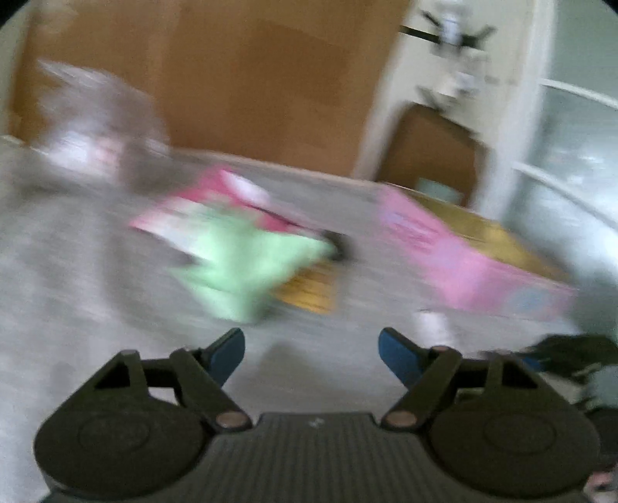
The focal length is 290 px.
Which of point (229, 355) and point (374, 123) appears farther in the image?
point (374, 123)

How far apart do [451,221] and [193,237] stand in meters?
0.527

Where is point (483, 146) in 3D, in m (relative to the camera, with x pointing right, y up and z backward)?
(0.426, 0.300, -0.602)

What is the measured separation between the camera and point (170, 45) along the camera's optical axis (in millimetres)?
302

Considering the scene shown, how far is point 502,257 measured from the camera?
0.529 meters

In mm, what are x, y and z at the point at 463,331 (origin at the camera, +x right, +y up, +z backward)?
(148, -67, -260)

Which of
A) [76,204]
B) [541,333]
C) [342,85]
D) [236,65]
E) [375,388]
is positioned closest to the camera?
[375,388]

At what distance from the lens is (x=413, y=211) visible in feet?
1.305

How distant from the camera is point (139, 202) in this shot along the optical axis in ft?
0.983

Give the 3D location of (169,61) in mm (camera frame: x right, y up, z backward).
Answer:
(-229, 314, -320)

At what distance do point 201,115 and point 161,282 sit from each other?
33.1cm

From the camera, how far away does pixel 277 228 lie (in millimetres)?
275

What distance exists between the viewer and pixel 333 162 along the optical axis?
52.4 cm

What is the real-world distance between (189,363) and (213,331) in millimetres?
95

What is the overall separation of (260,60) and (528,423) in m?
0.506

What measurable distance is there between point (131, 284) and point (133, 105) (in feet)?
0.995

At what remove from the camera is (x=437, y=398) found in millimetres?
65

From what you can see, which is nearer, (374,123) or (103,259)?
(103,259)

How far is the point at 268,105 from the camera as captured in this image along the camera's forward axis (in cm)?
42.3

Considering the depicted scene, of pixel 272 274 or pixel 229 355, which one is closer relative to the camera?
pixel 229 355

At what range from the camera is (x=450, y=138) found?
1.771 feet

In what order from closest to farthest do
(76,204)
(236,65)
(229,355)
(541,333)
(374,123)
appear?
(229,355) < (76,204) < (541,333) < (236,65) < (374,123)

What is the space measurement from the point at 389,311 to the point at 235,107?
39.0 cm
